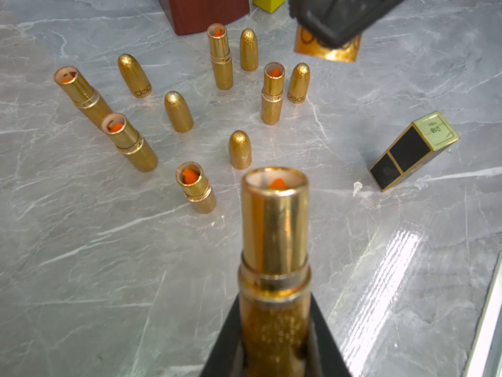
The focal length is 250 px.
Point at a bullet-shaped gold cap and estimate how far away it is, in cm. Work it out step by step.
Location: (176, 106)
Edges: (169, 91), (186, 131)
Size in the image = √((186 − 169)² + (131 − 91)²) = 43 px
True size ≈ 3.8 cm
Distance = focal length × true size ÷ size in the image = 250 × 3.8 ÷ 43 = 22.1 cm
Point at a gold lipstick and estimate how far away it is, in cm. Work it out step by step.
Location: (274, 272)
Edges: (238, 279), (310, 279)
Size in the image = 310 − 238 = 72 px
True size ≈ 1.7 cm
Distance = focal length × true size ÷ size in the image = 250 × 1.7 ÷ 72 = 5.9 cm
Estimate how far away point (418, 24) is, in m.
0.324
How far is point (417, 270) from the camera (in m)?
0.202
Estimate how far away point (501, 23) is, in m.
0.335
